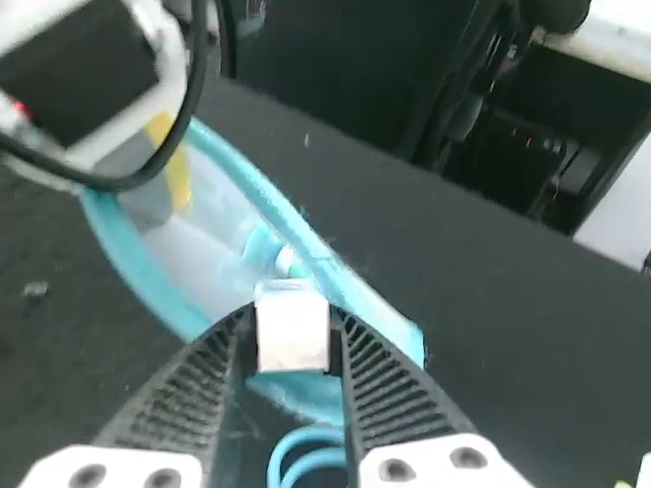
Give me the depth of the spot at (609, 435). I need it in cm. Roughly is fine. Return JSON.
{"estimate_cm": 28}
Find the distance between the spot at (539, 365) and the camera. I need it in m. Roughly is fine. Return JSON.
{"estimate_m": 0.31}
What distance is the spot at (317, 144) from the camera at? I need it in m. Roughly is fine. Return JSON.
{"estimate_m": 0.47}
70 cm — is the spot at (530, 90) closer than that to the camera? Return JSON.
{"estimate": false}
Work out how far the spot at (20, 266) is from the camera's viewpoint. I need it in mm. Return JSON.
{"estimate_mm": 291}
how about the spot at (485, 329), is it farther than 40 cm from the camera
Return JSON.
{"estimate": false}
